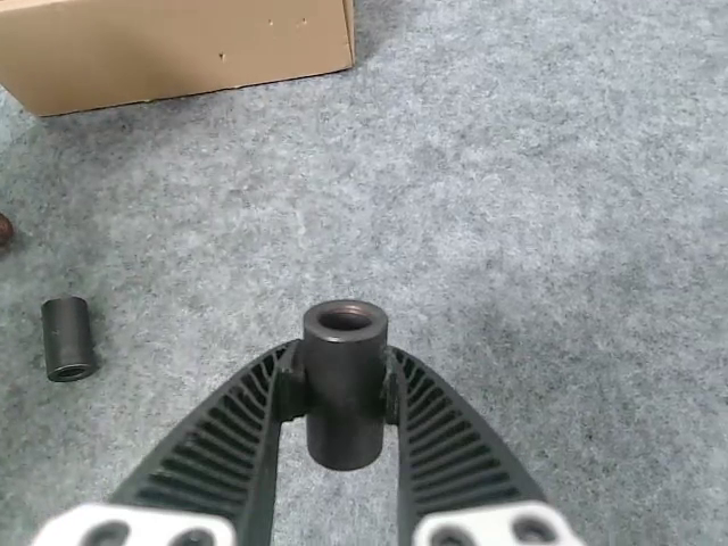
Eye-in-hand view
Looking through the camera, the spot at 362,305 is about 5in away.
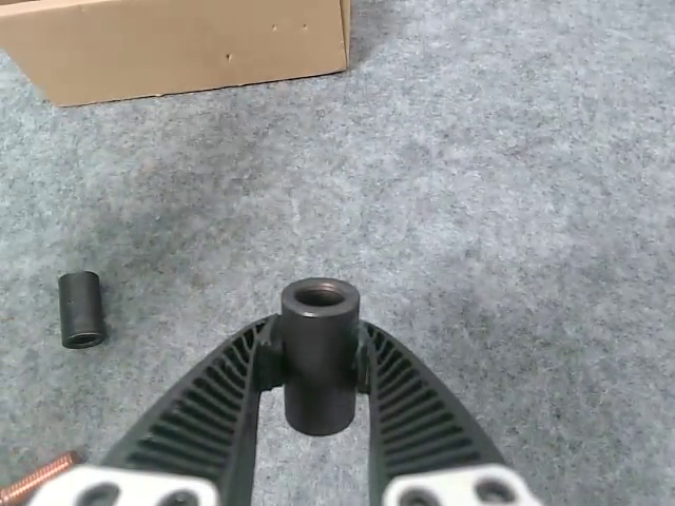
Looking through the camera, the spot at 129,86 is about 11in away.
